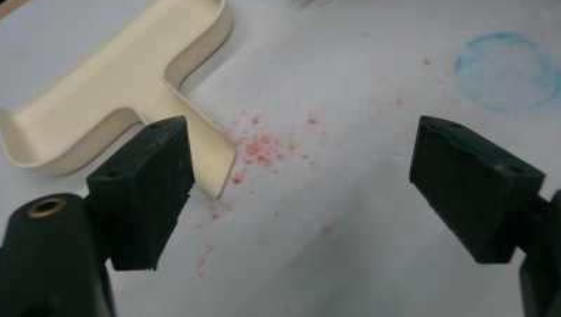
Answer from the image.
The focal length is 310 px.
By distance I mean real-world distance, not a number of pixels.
Euclidean the spot at 343,26–the spot at 417,286: 15.1 centimeters.
depth order the spot at 198,209 vs the spot at 343,26 - farther: The spot at 343,26.
the spot at 377,71 range from camera: 16.8 centimeters.
